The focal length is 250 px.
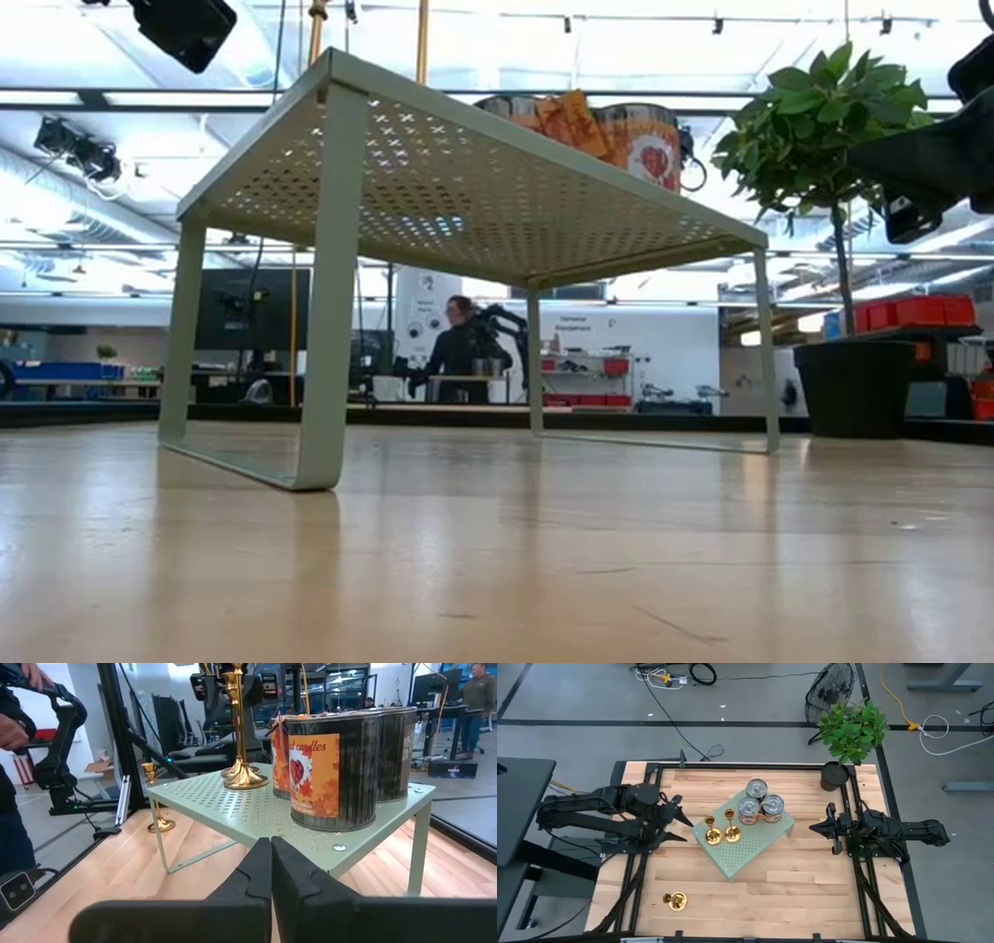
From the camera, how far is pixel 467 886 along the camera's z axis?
1.147ft

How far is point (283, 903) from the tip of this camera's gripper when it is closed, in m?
0.031

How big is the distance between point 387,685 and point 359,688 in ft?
1.235

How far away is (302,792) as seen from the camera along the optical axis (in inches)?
7.45

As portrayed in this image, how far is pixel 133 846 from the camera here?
547 millimetres

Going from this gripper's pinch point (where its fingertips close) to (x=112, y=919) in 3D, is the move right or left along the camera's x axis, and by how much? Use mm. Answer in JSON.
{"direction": "left", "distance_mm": 30}

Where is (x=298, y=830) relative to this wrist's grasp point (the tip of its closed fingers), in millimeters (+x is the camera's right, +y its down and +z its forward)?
(29, 2, 93)

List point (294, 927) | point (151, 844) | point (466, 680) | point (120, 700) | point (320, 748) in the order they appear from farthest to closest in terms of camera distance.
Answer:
point (466, 680) > point (120, 700) > point (151, 844) > point (320, 748) > point (294, 927)

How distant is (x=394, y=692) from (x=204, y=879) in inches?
149.62

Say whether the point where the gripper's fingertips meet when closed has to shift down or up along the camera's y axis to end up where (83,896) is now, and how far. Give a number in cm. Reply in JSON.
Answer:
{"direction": "down", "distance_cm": 12.7}

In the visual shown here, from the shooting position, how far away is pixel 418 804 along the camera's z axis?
0.236m

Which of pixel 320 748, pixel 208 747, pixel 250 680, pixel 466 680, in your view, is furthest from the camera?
pixel 466 680

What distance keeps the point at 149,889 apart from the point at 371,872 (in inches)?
13.92

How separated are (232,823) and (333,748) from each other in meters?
0.108

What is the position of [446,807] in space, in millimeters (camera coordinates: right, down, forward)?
(2047, 28, 2582)

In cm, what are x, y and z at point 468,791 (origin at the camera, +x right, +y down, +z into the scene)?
(253.9, -14.8, 287.4)

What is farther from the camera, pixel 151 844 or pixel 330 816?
pixel 151 844

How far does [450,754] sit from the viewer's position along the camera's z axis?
3310 millimetres

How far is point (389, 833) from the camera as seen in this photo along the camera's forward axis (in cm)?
20.0

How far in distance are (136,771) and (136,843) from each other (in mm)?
272

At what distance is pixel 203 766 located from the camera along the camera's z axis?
1.212m

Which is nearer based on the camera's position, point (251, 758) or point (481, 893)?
point (481, 893)

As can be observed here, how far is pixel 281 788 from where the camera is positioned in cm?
28.8

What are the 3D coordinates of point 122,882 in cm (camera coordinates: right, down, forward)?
(-21.3, 13.2, 42.4)

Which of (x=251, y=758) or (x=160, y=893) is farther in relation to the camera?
(x=251, y=758)

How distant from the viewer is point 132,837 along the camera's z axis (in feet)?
1.940

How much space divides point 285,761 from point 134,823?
54.1cm
